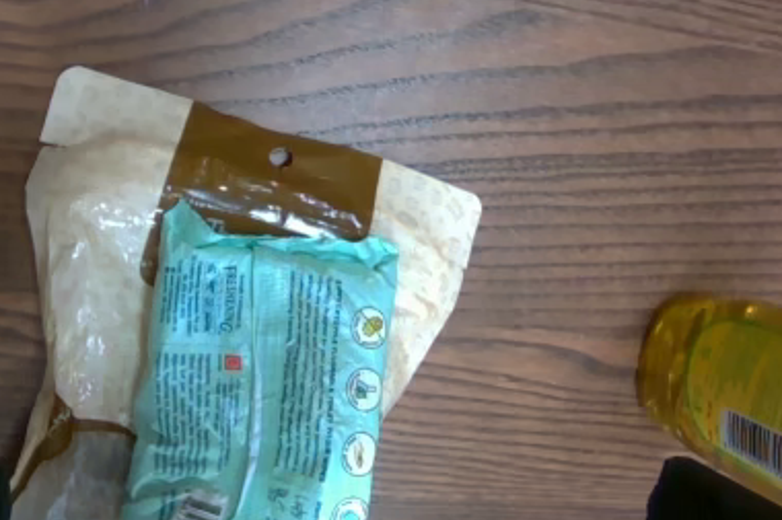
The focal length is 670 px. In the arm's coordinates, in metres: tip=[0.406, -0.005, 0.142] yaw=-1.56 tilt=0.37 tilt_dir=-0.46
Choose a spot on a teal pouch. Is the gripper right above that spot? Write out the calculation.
Teal pouch: at (272, 305)
Where the gripper would land: (252, 321)
Error right in the image ≈ 0.006 m
Error up in the image ≈ 0.005 m
Image right, in the arm's axes = (cos(yaw), sin(yaw)) = (cos(-1.56), sin(-1.56)) = (0.011, -1.000)
Image up, in the arm's axes = (-sin(yaw), cos(yaw)) = (1.000, 0.011)
Move = error right × image right + error up × image up = 0.006 × (0.011, -1.000) + 0.005 × (1.000, 0.011) = (0.005, -0.006) m
Target = tip + move = (0.406, -0.005) + (0.005, -0.006) = (0.411, -0.011) m
Distance to move = √(0.005² + (-0.006)²) = 0.008 m
Lined up (within 0.02 m)? 0.008 < 0.02, so yes
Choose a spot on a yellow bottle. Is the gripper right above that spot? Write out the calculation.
Yellow bottle: at (766, 383)
Where the gripper would land: (252, 321)
Error right in the image ≈ 0.167 m
Error up in the image ≈ -0.023 m
Image right, in the arm's axes = (cos(yaw), sin(yaw)) = (cos(-1.56), sin(-1.56)) = (0.011, -1.000)
Image up, in the arm's axes = (-sin(yaw), cos(yaw)) = (1.000, 0.011)
Move = error right × image right + error up × image up = 0.167 × (0.011, -1.000) + (-0.023) × (1.000, 0.011) = (-0.021, -0.167) m
Target = tip + move = (0.406, -0.005) + (-0.021, -0.167) = (0.385, -0.172) m
Distance to move = √((-0.021)² + (-0.167)²) = 0.168 m
Lined up (within 0.02 m)? 0.168 ≥ 0.02, so no
